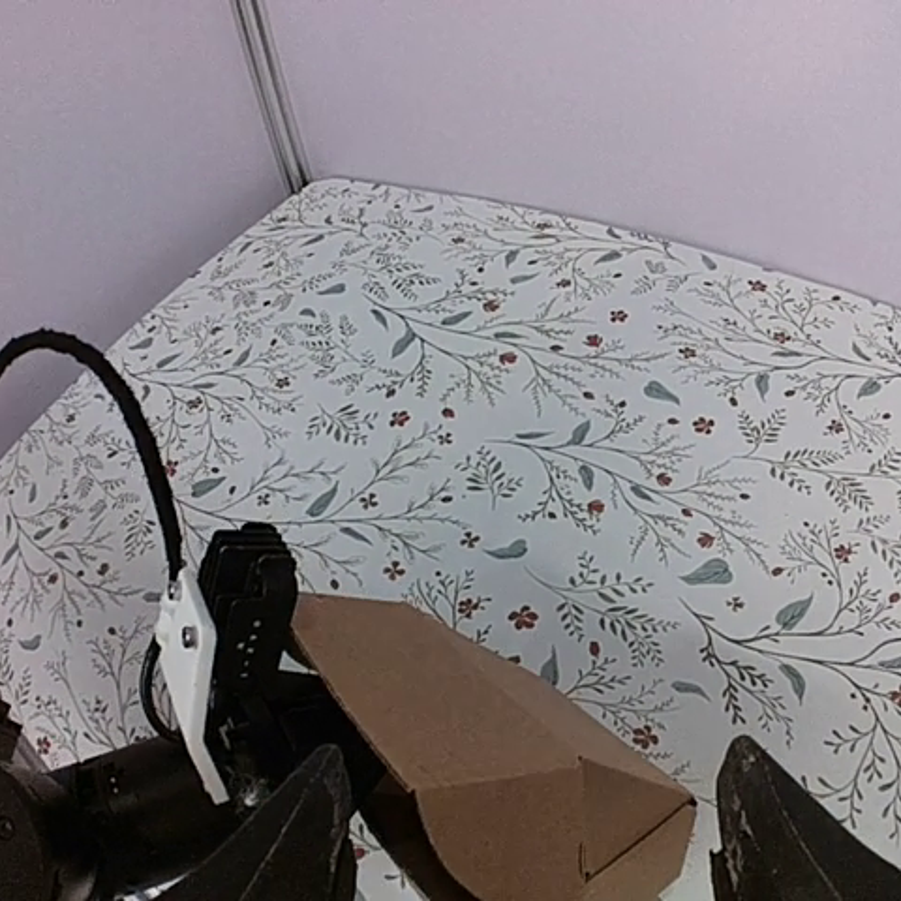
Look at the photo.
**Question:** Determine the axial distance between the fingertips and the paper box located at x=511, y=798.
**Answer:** 4.1 centimetres.

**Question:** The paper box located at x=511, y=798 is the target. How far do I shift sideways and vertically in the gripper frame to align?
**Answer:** Left: 0.5 centimetres; down: 6.7 centimetres.

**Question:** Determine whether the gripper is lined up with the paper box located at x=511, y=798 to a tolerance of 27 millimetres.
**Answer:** No.

